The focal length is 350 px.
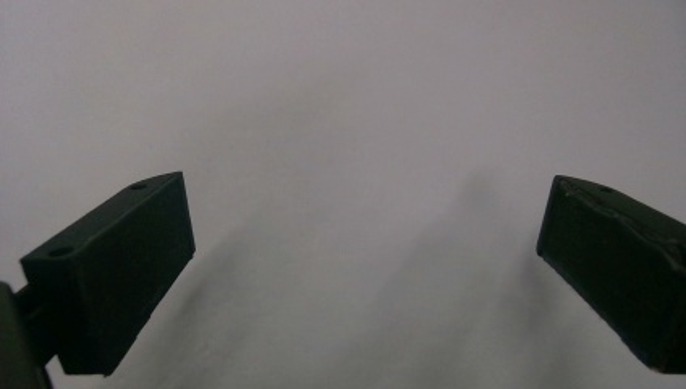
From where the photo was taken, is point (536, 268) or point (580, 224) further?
point (536, 268)

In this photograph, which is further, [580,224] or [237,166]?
[237,166]

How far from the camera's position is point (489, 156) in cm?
12.9

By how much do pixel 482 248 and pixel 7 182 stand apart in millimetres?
162

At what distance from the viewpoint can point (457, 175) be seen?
4.91 inches

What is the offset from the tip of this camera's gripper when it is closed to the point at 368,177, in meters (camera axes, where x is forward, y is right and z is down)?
(0.016, 0.004, -0.001)

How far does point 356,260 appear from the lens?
4.36 inches

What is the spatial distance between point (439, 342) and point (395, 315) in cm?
1.4

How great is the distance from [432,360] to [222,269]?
0.221 ft

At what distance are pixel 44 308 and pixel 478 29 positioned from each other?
17.3cm

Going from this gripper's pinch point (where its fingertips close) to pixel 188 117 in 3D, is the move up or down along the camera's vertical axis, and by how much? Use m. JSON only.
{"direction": "up", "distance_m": 0.025}

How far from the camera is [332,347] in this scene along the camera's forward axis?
99mm

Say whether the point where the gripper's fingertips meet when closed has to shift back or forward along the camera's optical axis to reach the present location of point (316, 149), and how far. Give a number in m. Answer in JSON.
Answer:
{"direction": "forward", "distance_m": 0.021}

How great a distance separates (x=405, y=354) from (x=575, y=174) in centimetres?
8.9

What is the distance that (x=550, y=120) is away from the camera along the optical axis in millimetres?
136

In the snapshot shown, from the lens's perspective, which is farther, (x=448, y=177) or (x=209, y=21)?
(x=209, y=21)

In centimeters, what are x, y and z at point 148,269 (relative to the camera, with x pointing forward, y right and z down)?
(6.1, -3.4, 1.3)

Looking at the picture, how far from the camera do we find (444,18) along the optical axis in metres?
0.159

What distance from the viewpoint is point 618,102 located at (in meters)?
0.140

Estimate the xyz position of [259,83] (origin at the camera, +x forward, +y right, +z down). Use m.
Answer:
(0.141, -0.034, -0.045)

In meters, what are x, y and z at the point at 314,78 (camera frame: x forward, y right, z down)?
(0.143, -0.012, -0.047)

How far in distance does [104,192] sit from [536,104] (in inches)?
6.44

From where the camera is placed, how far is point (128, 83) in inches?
5.52

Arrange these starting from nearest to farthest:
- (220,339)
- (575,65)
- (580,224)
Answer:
(580,224), (220,339), (575,65)

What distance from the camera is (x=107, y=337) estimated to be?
0.052m

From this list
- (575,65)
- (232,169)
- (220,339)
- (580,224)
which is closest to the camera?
(580,224)

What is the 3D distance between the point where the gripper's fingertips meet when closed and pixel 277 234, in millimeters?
32
